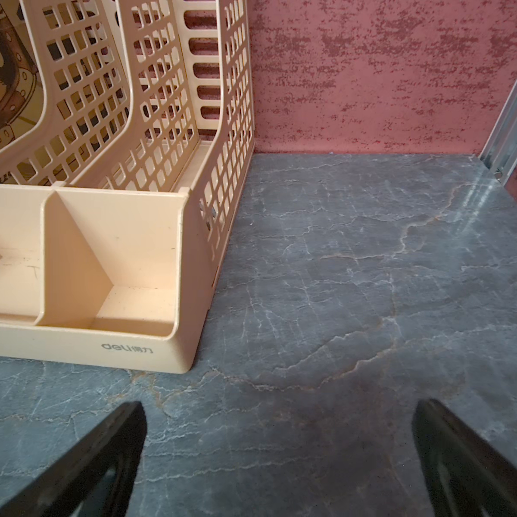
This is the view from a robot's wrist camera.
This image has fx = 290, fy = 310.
Do we move right or left to line up with the tall tan slotted file organiser seen at (91, 250)?
Answer: left
How far must I push the gripper forward so the fingertips line up with the tall tan slotted file organiser seen at (91, 250) (meters)? No need to be exact. Just the number.
Answer: 0.12
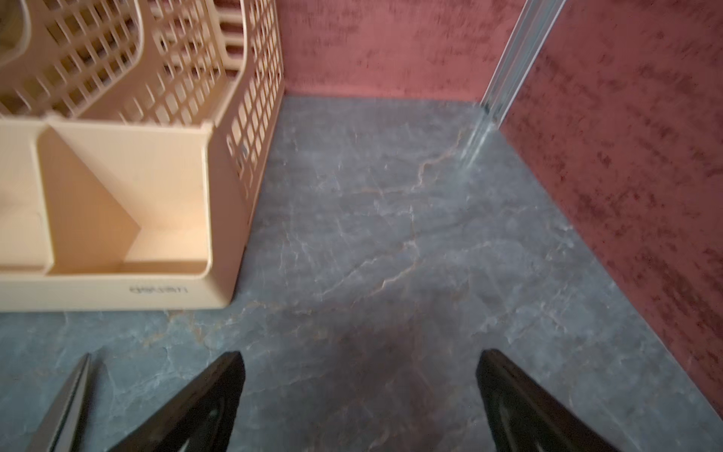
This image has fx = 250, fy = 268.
Do we move right or left to line up with the tall tan file organiser seen at (117, 196)?
Answer: left
How far must I push the gripper forward so the fingertips line up with the tall tan file organiser seen at (117, 196) (meters)? No need to be exact. Just the number.
Answer: 0.09
